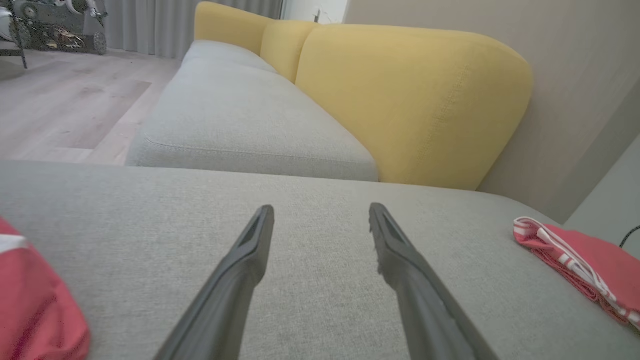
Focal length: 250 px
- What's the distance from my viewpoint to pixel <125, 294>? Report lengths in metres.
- 0.15 m
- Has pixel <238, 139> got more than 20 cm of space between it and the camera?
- yes
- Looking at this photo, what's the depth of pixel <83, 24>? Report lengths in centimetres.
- 213 cm
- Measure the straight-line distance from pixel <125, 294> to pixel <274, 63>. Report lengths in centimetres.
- 199 cm
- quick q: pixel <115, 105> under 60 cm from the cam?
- no
